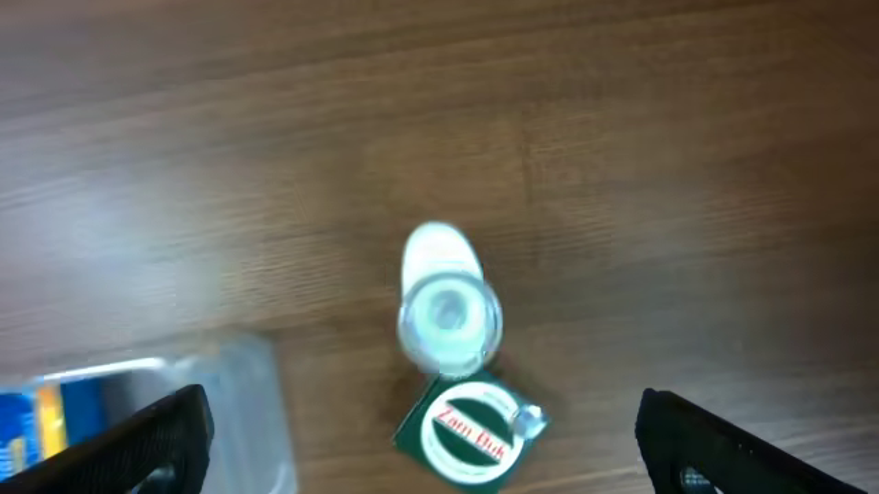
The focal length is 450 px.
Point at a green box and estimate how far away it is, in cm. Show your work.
Pixel: (456, 437)
Opposite edges: (421, 396), (519, 462)
Apparent span = √((519 - 421)² + (462 - 396)²) = 118 px
Actual span ≈ 6.5 cm
Distance from the camera = focal length × actual span / apparent span = 450 × 6.5 / 118 = 24.8 cm
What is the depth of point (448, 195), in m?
0.27
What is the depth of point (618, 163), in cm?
27.0
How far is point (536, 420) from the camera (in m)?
0.25
